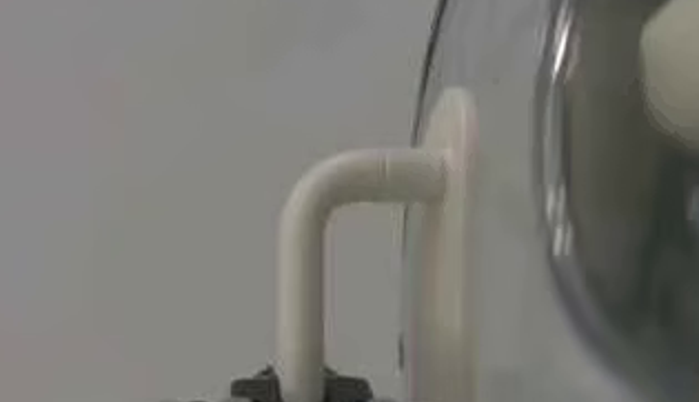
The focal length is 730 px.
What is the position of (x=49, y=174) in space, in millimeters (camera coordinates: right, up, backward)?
(-219, 20, -514)

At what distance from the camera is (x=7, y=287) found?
0.51m

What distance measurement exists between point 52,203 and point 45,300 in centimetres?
7.1

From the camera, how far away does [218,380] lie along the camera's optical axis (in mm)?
530

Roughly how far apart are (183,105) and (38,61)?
0.11 meters

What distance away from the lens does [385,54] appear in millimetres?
560

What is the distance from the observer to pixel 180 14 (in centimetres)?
53.6

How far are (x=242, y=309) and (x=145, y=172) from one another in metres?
0.12

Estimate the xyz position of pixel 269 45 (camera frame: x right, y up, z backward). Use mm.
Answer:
(-61, 116, -546)

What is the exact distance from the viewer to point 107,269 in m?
0.52

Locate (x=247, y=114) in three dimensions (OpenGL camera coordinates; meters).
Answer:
(-0.077, 0.064, -0.540)

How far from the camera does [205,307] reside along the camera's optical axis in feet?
1.74

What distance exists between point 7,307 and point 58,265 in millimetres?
48

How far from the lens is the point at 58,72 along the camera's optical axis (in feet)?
1.70

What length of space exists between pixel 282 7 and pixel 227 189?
143mm

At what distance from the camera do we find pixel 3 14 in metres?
0.52

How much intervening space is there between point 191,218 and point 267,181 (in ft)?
0.20

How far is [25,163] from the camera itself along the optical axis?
51.2cm
